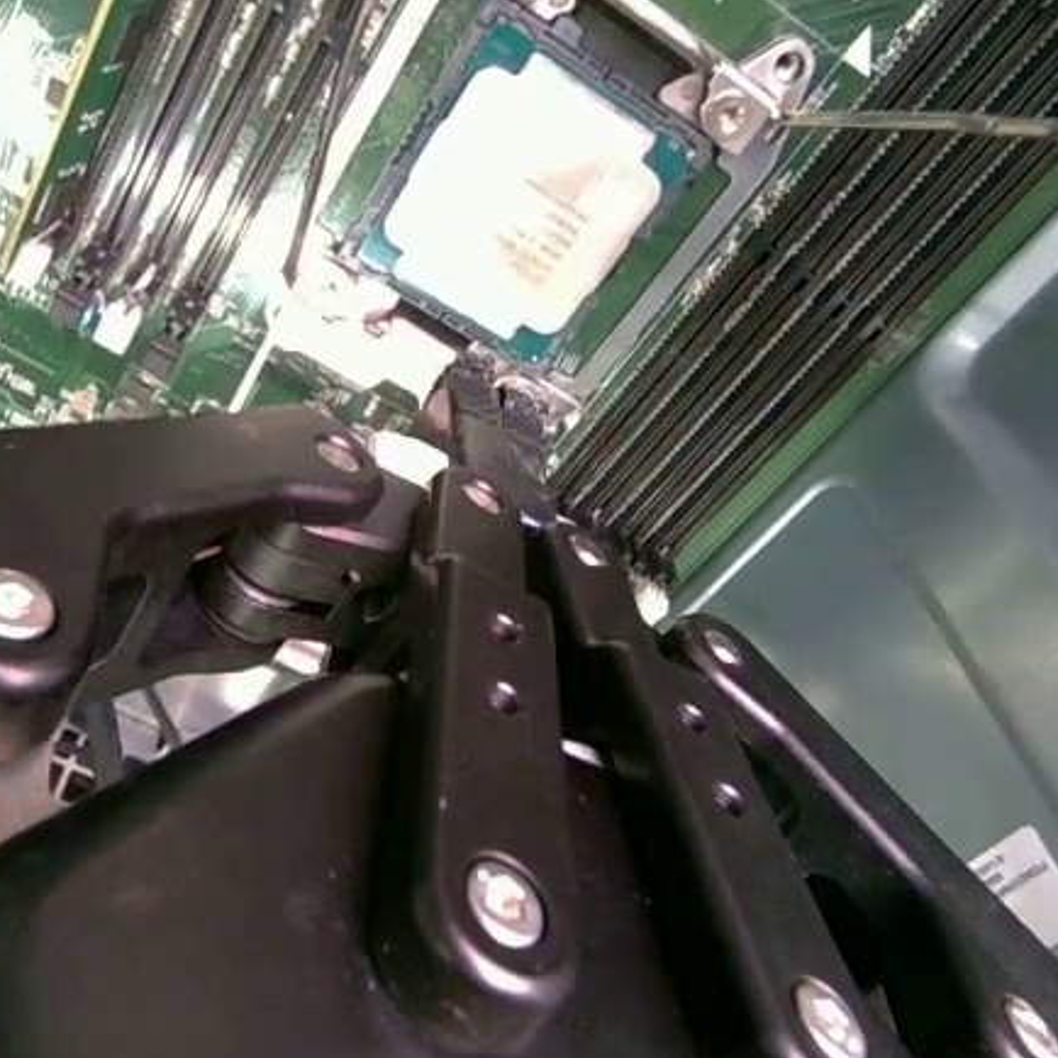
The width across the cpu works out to 4.8 centimetres.
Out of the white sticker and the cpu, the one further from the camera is the cpu.
